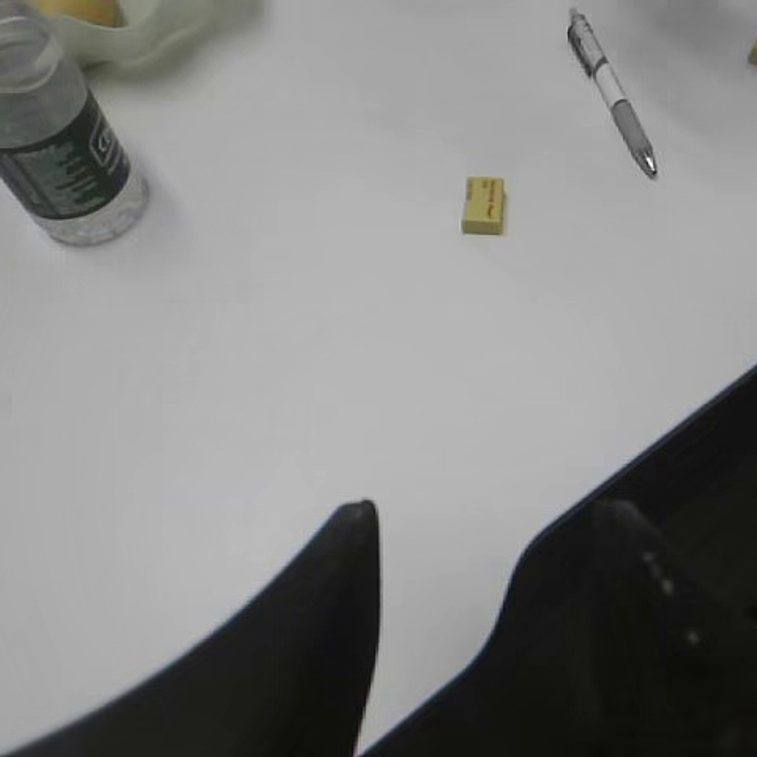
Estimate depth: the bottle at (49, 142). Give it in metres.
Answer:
0.362 m
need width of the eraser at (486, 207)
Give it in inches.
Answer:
0.9 in
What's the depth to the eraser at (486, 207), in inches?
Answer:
16.4 in
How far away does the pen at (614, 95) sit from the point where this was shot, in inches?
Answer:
18.6 in
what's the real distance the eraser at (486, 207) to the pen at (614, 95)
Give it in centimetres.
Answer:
12.5 cm
